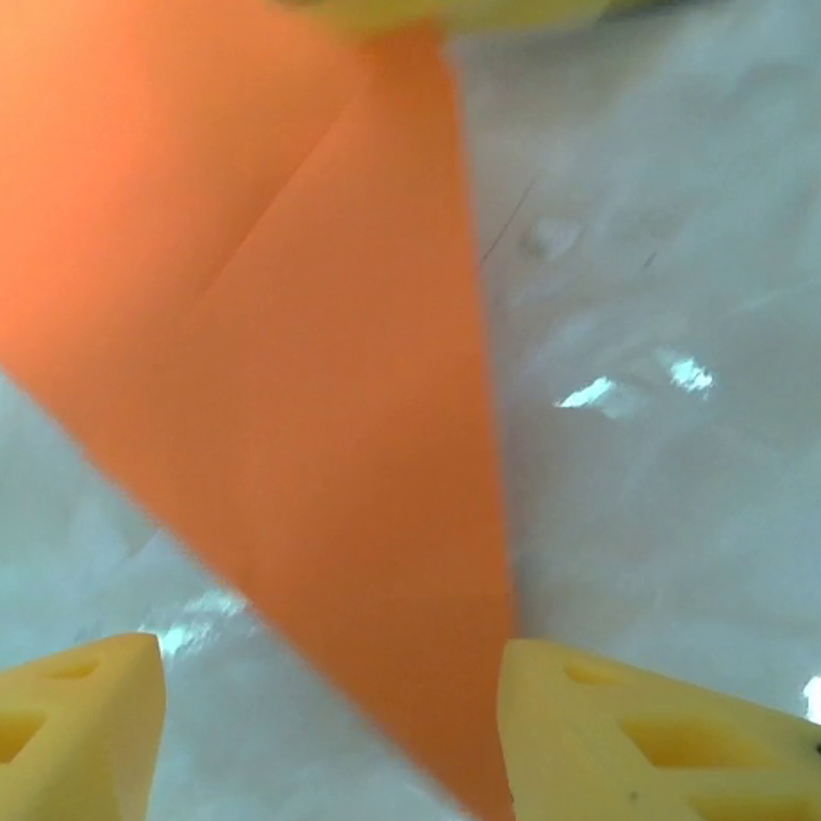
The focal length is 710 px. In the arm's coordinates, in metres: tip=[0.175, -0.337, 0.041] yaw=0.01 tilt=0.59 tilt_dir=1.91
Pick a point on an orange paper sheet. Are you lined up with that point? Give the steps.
Orange paper sheet: pixel (181, 202)
Going straight down, the gripper lands at: (368, 626)
Error right in the picture ≈ -0.038 m
Error up in the picture ≈ 0.080 m
Picture right, in the arm's axes = (cos(yaw), sin(yaw)) = (cos(0.01), sin(0.01)) = (1.000, 0.010)
Picture up, in the arm's axes = (-sin(yaw), cos(yaw)) = (-0.010, 1.000)
Move = error right × picture right + error up × picture up = -0.038 × (1.000, 0.010) + 0.080 × (-0.010, 1.000) = (-0.039, 0.080) m
New position = tip + move = (0.175, -0.337) + (-0.039, 0.080) = (0.136, -0.257) m
Length of the move = √((-0.039)² + 0.080²) = 0.089 m
Lined up (within 0.02 m)? 0.089 ≥ 0.02, so no
